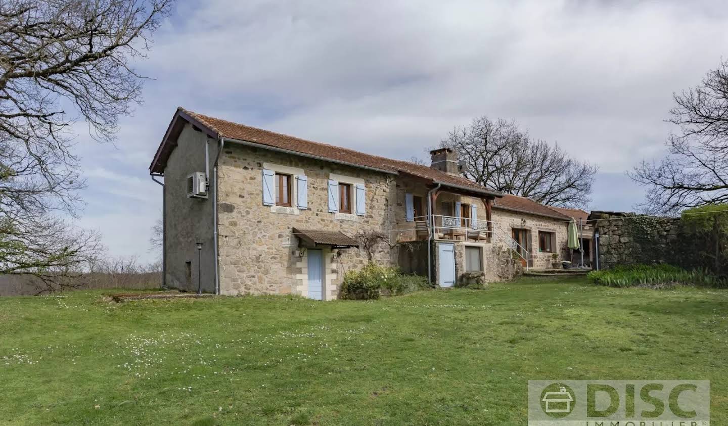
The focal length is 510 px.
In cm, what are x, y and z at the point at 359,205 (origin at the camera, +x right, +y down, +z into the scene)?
(-16, -28, 1867)

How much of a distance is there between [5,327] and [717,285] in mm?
19000

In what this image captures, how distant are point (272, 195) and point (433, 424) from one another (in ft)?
38.8

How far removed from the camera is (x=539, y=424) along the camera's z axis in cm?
493

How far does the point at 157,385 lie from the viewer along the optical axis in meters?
6.40

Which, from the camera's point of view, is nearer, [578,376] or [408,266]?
[578,376]

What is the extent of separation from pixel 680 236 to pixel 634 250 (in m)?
1.61

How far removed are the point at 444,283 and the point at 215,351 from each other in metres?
12.5

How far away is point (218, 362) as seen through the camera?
7.41 m

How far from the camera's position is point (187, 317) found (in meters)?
11.2

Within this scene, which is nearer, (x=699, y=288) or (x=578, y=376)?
(x=578, y=376)

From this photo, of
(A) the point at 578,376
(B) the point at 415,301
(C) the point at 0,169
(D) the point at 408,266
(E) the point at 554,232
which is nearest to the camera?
(A) the point at 578,376

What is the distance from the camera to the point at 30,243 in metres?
11.9

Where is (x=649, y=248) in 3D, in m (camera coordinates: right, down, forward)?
(10.40, 1.31, 18.55)

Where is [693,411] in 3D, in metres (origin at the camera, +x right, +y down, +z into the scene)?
(3.44, 2.06, 5.30)

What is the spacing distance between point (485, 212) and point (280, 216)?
38.2 ft

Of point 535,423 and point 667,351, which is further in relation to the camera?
point 667,351

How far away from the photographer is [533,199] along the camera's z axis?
3388 cm

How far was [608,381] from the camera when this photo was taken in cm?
624

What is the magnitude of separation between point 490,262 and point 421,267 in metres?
4.11

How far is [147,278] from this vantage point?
25.4 metres

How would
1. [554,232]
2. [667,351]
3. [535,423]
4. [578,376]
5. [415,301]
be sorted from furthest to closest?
[554,232], [415,301], [667,351], [578,376], [535,423]

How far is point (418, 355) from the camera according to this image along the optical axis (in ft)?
25.1
